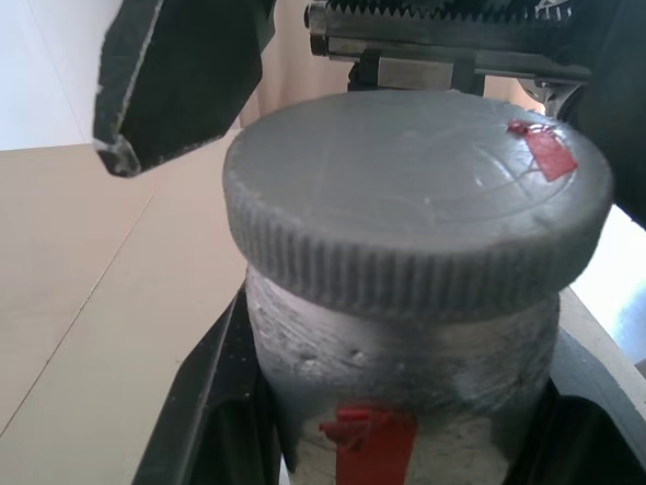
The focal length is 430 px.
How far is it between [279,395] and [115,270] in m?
0.39

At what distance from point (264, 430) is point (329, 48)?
0.278 feet

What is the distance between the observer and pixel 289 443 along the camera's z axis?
0.220 feet

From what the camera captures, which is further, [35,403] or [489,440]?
[35,403]

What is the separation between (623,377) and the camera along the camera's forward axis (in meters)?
0.25

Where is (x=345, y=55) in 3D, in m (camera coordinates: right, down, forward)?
(0.005, -0.045, 0.103)

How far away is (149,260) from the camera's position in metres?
0.41

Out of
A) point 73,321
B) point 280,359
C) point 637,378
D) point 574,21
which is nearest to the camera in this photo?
point 280,359

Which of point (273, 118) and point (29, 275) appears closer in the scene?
point (273, 118)

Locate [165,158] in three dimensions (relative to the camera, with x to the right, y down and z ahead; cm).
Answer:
(-2.5, -1.3, 6.9)

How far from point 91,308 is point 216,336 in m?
0.34

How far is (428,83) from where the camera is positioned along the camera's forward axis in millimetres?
100

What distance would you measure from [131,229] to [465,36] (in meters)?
0.44

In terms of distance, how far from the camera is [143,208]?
501 mm

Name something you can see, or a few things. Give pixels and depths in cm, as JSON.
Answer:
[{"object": "jar", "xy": [404, 391], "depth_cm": 5.4}]

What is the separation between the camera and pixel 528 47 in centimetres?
8.9

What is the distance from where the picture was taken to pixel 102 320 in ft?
1.13

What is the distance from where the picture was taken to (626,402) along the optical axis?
5.9 cm
